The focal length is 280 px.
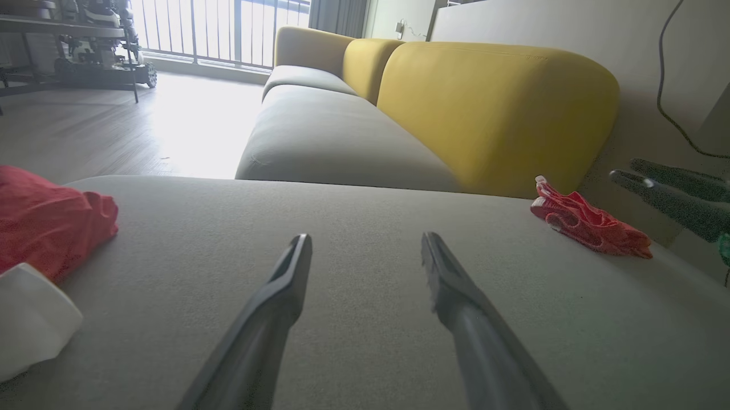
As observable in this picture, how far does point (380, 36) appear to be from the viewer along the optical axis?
2630 millimetres

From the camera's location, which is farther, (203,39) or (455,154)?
(203,39)

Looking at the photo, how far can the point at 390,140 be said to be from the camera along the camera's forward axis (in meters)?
0.849

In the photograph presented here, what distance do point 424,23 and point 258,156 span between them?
1710 millimetres

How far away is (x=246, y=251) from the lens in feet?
0.935

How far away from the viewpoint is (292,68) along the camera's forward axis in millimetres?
2239

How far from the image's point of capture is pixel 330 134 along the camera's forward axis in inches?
30.27

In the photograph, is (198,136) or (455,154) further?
(198,136)

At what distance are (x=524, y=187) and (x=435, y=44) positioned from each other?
729mm

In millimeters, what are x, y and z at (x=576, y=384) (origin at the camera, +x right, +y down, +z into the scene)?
(180, 144, 231)

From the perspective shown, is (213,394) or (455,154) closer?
(213,394)

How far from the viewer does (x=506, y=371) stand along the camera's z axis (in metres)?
0.058

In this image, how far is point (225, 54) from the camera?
3.368 meters

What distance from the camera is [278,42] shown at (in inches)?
99.00

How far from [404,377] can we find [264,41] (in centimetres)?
412.2

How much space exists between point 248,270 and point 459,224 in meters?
0.295

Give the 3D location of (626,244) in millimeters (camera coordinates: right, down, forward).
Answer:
(407, 43, 423)
